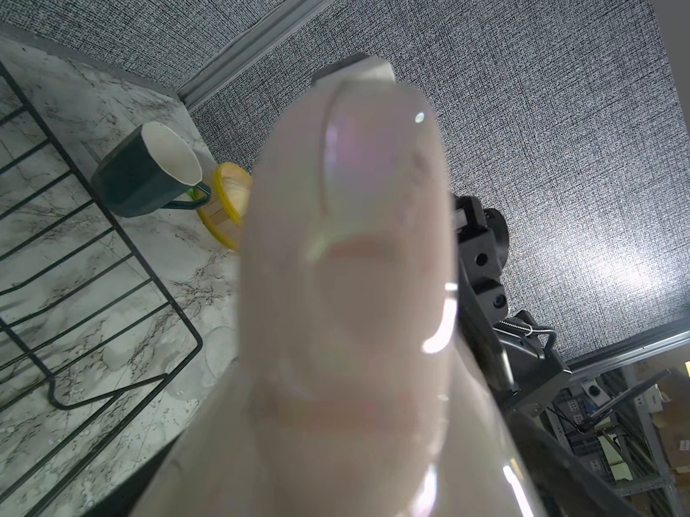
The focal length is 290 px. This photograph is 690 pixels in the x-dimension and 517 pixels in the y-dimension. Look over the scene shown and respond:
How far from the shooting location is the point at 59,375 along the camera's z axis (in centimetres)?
27.4

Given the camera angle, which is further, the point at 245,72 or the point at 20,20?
the point at 245,72

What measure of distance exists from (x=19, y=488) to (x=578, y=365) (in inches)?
37.36

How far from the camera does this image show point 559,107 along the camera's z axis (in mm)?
586

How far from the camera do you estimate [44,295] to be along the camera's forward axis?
0.945 feet

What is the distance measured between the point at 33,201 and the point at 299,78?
0.521m

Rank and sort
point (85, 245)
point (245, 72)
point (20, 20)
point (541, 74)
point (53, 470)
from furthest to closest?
point (245, 72) > point (541, 74) > point (20, 20) > point (85, 245) > point (53, 470)

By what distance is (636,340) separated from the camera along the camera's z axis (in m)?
0.655

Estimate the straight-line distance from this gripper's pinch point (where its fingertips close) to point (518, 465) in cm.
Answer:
4.8

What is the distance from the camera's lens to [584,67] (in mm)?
563

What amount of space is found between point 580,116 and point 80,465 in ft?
2.940

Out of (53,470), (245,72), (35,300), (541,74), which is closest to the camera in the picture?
(53,470)

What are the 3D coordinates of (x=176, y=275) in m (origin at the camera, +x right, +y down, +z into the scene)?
(-0.248, 0.025, 0.437)

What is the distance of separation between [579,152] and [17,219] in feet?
2.919

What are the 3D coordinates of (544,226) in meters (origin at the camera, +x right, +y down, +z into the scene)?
(0.457, -0.069, 0.642)

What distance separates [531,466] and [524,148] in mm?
703

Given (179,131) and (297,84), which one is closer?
(179,131)

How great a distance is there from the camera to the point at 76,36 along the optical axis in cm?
45.3

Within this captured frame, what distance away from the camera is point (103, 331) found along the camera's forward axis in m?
0.321

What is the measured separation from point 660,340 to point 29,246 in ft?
3.610

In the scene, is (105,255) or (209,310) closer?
(105,255)

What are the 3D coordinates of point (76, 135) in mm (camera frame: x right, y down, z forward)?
(-345, -149, 391)

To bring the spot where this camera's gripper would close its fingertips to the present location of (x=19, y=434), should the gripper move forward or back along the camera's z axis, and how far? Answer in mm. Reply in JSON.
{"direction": "forward", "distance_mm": 144}

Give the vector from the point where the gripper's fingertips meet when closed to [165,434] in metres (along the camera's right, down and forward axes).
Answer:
(-0.207, 0.136, 0.240)

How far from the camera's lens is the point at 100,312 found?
324mm

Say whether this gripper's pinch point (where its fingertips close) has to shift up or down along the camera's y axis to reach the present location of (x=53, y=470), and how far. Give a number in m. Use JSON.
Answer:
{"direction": "down", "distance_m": 0.112}

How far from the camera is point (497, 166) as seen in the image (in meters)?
0.631
